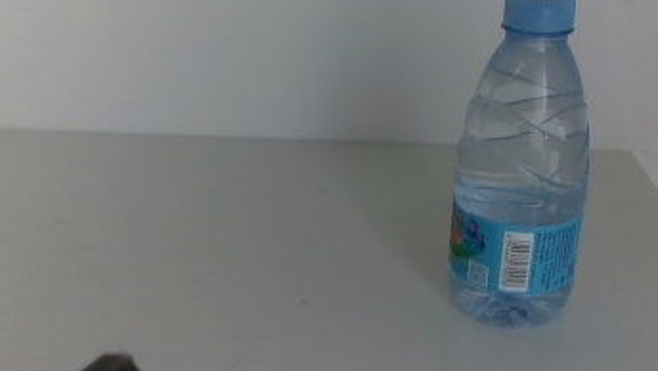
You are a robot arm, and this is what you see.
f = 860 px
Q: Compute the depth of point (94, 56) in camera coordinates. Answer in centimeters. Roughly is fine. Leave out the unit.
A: 64
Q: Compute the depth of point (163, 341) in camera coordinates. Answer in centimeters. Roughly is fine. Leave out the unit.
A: 43
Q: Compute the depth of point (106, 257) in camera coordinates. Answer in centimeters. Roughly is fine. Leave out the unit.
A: 51
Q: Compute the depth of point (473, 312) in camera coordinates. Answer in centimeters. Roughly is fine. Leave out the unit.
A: 45
